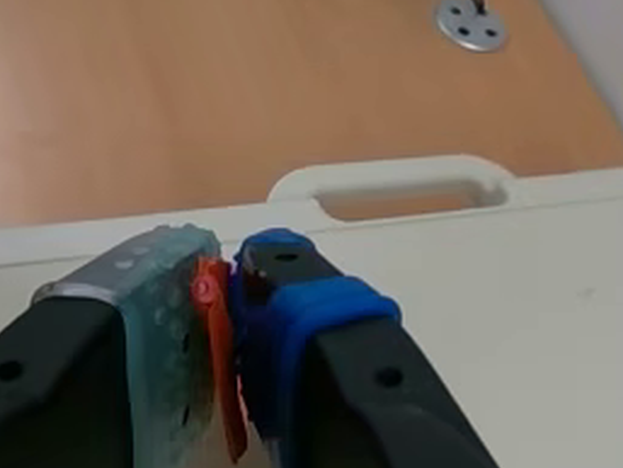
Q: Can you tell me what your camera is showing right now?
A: My two gripper fingers, one with a pale teal covering and one wrapped in blue, are closed around a thin orange-red object above a white board with a handle cutout, which lies on a wooden surface.
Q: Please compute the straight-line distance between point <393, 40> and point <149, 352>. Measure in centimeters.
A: Close to 78 cm.
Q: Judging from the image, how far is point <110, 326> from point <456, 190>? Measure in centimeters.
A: About 40 cm, straight-line.
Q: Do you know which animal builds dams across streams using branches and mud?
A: Beavers build dams across streams with branches and mud.
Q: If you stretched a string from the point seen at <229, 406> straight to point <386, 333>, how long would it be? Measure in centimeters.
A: My estimate is 3 cm.
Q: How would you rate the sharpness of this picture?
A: Soft and somewhat blurry.
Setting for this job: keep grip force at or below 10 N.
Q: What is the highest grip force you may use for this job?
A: I may use a grip force of up to 10 N.
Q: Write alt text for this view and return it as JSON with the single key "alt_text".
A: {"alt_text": "Robot gripper holding a thin orange-red item over a white board on a wooden surface"}
